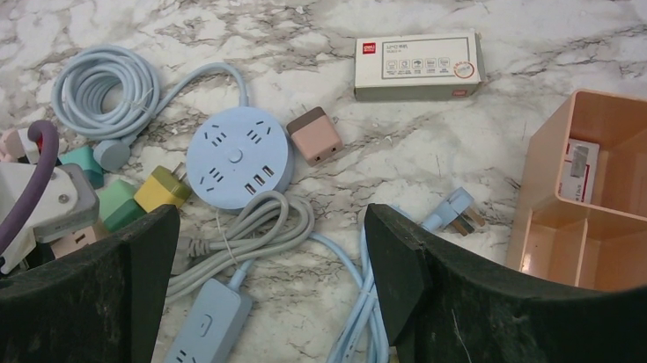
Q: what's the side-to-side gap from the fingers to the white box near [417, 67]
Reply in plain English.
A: The side offset from the fingertips to the white box near [417, 67] works out to 0.130 m to the right.
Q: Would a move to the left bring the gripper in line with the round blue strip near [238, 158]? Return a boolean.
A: True
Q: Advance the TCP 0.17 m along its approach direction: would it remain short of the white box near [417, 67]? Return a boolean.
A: True
